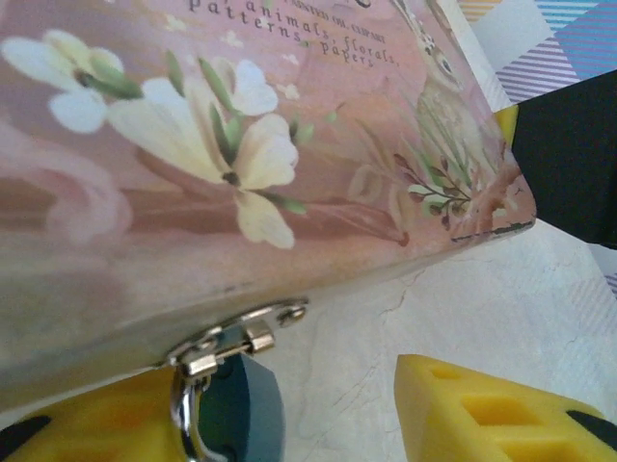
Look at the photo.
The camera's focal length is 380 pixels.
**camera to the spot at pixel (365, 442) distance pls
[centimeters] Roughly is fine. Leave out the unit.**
15

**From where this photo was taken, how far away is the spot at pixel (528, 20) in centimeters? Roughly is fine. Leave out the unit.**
56

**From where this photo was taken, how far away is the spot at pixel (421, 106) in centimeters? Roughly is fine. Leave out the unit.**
10

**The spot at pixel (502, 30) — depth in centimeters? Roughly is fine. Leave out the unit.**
58

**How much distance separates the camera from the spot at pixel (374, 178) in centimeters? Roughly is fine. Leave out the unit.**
8

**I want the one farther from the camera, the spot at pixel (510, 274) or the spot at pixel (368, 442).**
spot at pixel (510, 274)

